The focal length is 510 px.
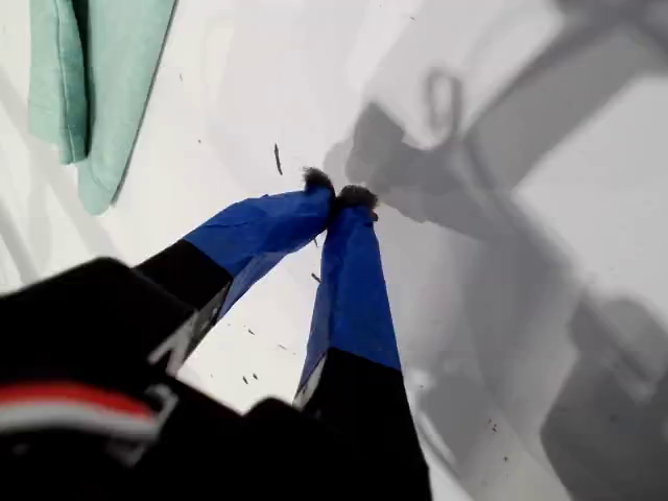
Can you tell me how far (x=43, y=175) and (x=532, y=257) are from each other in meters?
0.318

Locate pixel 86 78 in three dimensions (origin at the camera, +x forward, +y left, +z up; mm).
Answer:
(243, 115, 81)

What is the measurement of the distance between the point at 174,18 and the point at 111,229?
14.1cm

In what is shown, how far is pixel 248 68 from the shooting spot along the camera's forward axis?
0.168 m

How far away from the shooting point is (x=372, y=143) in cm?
14.4

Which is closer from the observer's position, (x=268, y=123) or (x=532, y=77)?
(x=532, y=77)

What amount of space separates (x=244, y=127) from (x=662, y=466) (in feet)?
0.506

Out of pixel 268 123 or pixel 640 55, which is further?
pixel 268 123

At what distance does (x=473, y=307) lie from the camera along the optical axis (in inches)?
5.55

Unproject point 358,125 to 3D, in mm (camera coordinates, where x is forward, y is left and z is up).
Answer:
(145, -8, 35)

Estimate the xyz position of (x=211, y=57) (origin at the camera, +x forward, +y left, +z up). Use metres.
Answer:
(0.179, 0.041, 0.067)

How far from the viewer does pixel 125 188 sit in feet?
0.848

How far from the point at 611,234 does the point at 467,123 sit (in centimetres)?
4.1

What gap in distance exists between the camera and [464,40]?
117 mm

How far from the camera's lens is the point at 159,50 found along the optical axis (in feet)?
0.643

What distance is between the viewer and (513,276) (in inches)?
5.12

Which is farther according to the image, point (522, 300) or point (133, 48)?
point (133, 48)

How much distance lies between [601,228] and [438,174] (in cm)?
4.0

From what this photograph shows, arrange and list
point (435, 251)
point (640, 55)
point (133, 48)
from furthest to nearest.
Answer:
point (133, 48) → point (435, 251) → point (640, 55)

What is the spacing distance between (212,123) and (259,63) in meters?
0.037

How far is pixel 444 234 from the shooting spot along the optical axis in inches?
5.48

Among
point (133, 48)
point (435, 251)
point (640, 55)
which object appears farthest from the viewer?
point (133, 48)

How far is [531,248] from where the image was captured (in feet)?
0.408
